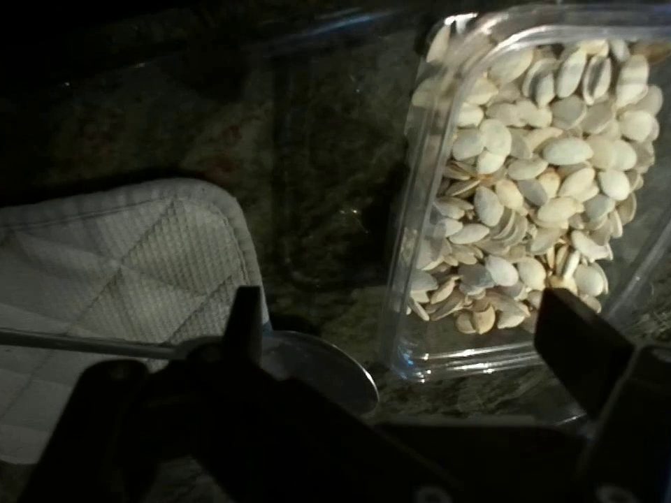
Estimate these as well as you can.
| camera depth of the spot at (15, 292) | 242 millimetres |
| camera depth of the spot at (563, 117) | 235 millimetres |
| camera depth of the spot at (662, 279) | 397 millimetres |
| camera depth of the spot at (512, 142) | 243 millimetres |
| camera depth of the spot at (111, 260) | 245 millimetres |
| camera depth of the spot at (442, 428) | 96 millimetres |
